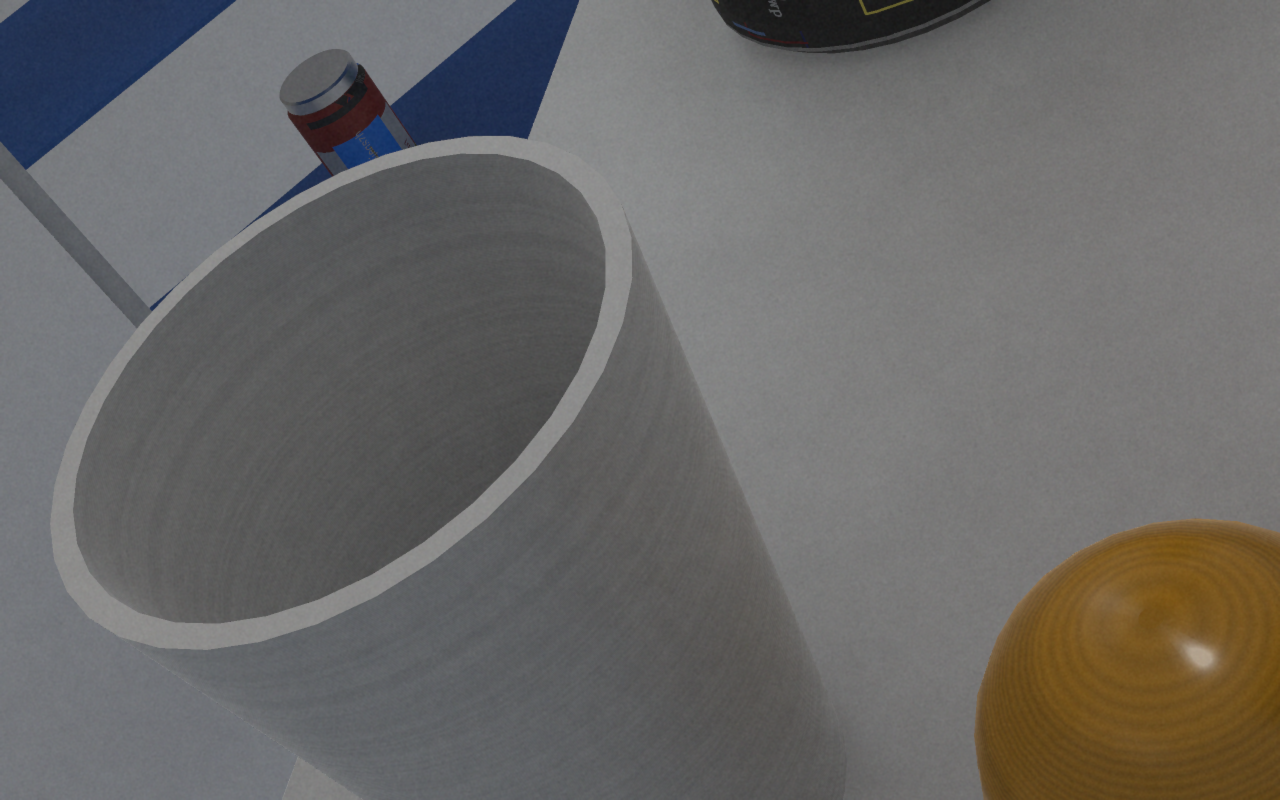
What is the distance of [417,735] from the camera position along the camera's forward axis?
18.1cm

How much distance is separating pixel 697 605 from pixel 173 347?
0.073 m

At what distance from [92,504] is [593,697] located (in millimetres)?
61

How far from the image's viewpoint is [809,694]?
227mm

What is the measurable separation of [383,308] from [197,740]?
5.041 ft

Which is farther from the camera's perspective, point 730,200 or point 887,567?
point 730,200

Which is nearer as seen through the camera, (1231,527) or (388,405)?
(1231,527)

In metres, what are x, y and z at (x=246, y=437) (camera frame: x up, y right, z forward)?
(-0.005, -0.050, 0.221)

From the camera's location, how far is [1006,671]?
0.620 ft

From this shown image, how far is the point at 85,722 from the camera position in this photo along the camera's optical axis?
1.760m

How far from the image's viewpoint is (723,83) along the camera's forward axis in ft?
1.195

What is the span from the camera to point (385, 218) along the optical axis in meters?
0.217

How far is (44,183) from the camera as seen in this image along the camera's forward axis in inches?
102.98

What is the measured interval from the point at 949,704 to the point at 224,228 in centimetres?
215.3

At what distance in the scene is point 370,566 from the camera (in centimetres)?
23.6

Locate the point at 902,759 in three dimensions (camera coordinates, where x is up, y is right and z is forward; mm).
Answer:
(-49, 36, 239)
